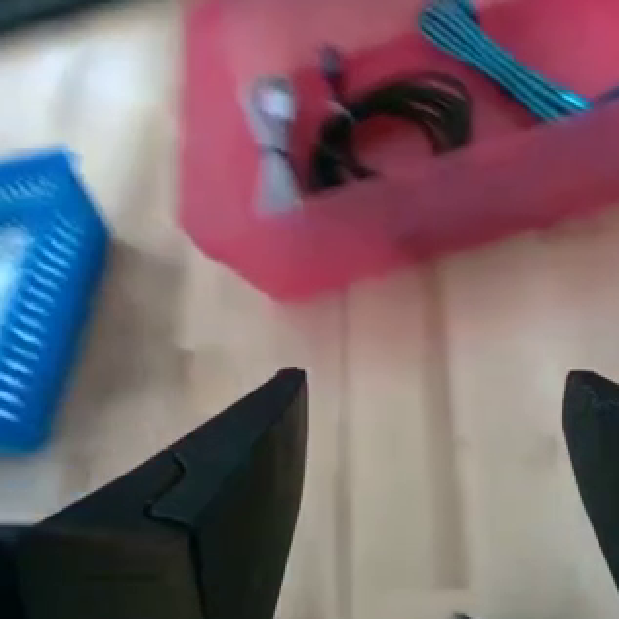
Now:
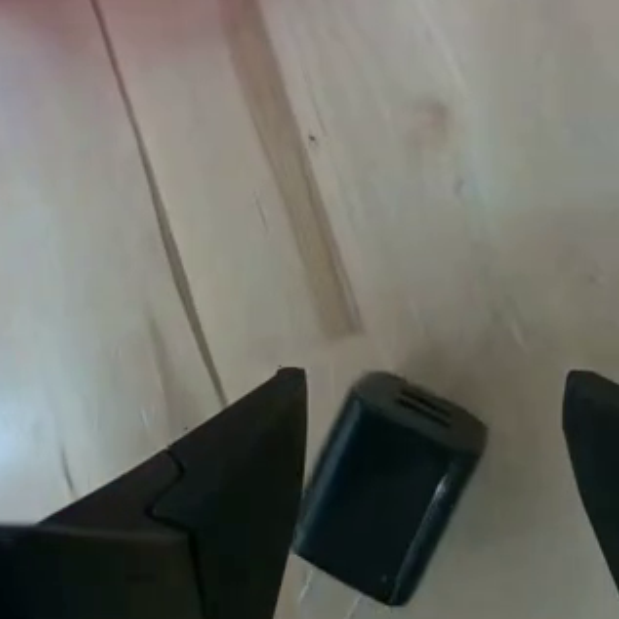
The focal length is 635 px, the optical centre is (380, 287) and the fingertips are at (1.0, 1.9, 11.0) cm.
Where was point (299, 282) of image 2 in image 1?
[429, 539]
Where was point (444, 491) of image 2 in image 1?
out of view
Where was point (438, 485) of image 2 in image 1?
out of view
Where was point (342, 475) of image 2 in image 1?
out of view
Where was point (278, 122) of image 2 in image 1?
[441, 426]
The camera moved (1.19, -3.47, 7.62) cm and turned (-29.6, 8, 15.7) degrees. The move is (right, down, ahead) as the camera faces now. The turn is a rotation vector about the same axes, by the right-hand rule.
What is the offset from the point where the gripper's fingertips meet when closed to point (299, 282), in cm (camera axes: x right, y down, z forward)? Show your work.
Match in image 1: (429, 539)
Lens distortion: small
Corrected for the turn = (429, 539) rotated by (29.6, -8, -15.7) degrees = (357, 192)
Disparity in y = 192 - 282 = -90 px
Pixels from centre = 192 - 287 = -95 px
Depth = (focal length * move down - pixels from centre * move ahead) / disparity = (635 * (-3.47) - (-95) * 7.62) / (-90) = (-2203.45 - (-723.9)) / (-90) = -1479.55 / (-90) = 16.4 cm
Right of the camera = (x - centre x) * depth / focal length = (299 - 380) * 16.4 / 635 = -2.1 cm
Down from the camera = (y - centre y) * depth / focal length = (282 - 287) * 16.4 / 635 = -0.1 cm
From the fingertips = (right, down, depth) - fingertips = (-2.1, -0.1, 16.4) - (1.0, 1.9, 11.0) = (-3.1, -2.0, 5.4) cm
Between the fingers? no
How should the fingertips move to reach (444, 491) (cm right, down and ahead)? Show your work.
Match in image 1: out of view, so can't triangulate
Estimated depth: about 13.1 cm
Right of the camera = (x - centre x) * depth / focal length = (444 - 380) * 13.1 / 635 = 1.3 cm
Down from the camera = (y - centre y) * depth / focal length = (491 - 287) * 13.1 / 635 = 4.2 cm
From the fingertips = (right, down, depth) - fingertips = (1.3, 4.2, 13.1) - (1.0, 1.9, 11.0) = (0.3, 2.3, 2.1) cm
Between the fingers? no
